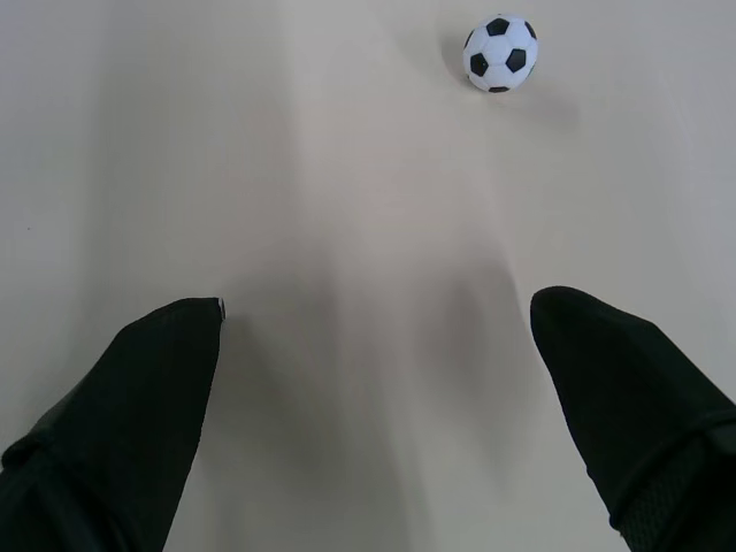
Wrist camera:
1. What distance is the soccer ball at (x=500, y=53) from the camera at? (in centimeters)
12.1 cm
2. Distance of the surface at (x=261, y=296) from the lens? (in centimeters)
10.6 cm
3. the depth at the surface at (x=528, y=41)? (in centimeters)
12.1 cm
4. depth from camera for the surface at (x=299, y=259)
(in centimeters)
11.0 cm
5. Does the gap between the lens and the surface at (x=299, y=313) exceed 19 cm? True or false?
false
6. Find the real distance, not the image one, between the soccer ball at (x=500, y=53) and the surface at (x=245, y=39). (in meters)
0.070 m
